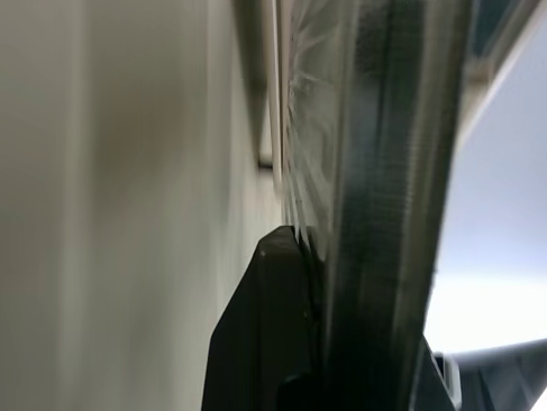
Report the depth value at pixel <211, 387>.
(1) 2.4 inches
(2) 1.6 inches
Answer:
(1) 2.4 inches
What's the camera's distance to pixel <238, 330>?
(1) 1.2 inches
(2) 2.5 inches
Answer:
(2) 2.5 inches
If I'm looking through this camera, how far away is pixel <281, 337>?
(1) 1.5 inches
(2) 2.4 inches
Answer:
(2) 2.4 inches
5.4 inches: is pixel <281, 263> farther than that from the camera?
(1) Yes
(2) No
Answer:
(2) No
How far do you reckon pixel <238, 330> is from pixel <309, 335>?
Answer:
0.4 inches
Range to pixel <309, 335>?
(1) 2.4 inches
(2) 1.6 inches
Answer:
(1) 2.4 inches
